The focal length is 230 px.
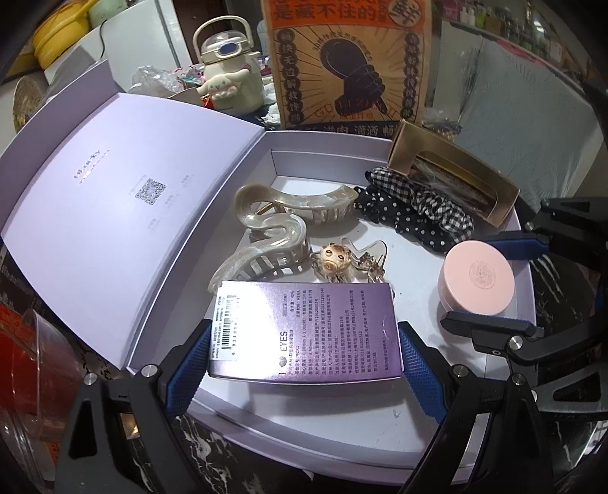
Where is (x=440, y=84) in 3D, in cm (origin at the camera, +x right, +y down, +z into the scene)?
(92.2, -115.9, 103.6)

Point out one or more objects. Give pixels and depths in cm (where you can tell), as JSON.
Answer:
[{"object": "tall brown paper bag", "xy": [350, 65], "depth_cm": 15.1}, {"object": "cream character bottle", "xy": [228, 76], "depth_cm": 25.8}, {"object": "purple printed carton", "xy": [304, 327], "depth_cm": 10.3}, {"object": "open lavender gift box", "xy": [304, 429], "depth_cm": 11.7}, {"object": "gold windowed carton", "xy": [452, 171], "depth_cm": 12.4}, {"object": "clear cup", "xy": [34, 380]}]

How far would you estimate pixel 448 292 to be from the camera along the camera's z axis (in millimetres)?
106

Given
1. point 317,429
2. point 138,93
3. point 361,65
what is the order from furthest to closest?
point 138,93, point 361,65, point 317,429

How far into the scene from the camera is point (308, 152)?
0.201 m

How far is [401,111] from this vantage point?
188 millimetres

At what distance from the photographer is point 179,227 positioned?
0.135m

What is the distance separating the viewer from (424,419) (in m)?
0.108

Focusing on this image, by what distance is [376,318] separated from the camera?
0.106 metres

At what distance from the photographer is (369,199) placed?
173mm

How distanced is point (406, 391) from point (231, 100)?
41.8cm

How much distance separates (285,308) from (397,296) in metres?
0.089

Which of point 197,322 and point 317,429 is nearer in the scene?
point 317,429

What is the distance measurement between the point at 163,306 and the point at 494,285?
193 mm

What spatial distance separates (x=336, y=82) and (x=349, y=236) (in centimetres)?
14.3

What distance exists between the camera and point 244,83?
0.907 ft

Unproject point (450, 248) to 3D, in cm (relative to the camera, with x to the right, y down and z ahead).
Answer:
(11.4, -0.7, 15.6)

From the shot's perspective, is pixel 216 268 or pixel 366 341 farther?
pixel 216 268
